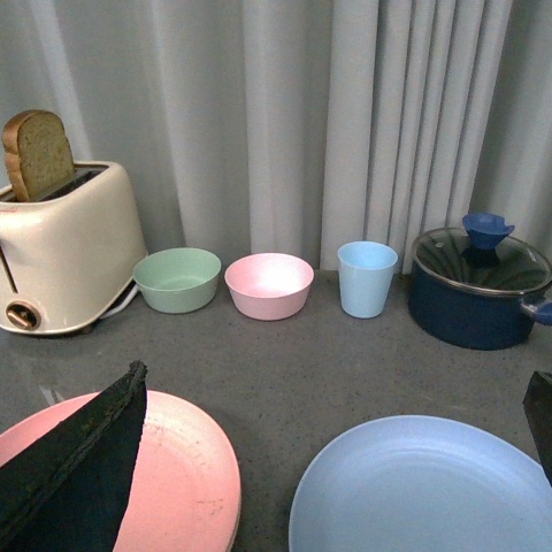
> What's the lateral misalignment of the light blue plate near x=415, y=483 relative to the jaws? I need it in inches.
Right by 3.7 inches
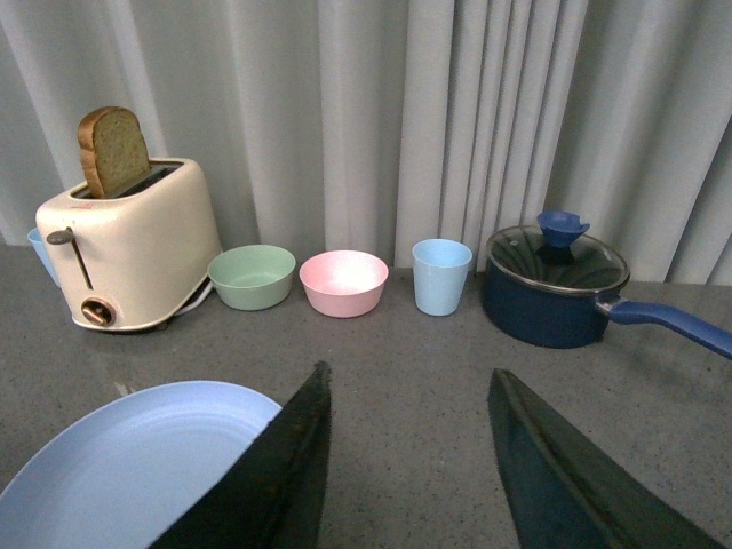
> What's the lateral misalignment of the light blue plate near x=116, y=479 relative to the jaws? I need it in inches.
Left by 8.4 inches
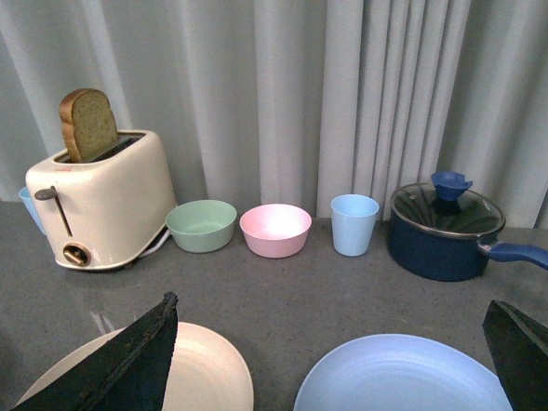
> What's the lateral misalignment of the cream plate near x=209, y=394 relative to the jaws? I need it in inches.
Left by 3.9 inches
